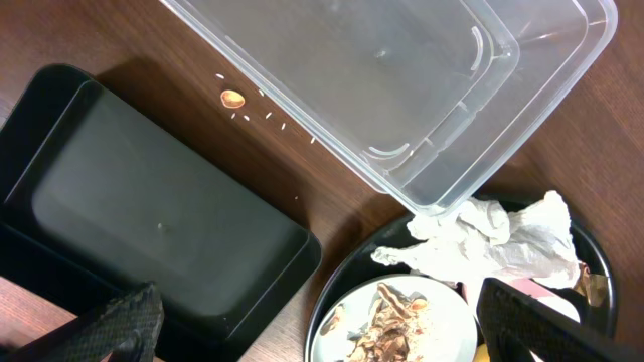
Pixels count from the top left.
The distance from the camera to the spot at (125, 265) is 32.5cm.
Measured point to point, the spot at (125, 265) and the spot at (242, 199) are 13.7cm apart.
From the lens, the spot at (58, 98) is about 27.4cm away.
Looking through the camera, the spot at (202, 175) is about 31.1cm away.
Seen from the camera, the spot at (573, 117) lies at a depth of 33.7cm.
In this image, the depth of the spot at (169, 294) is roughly 33.7cm.
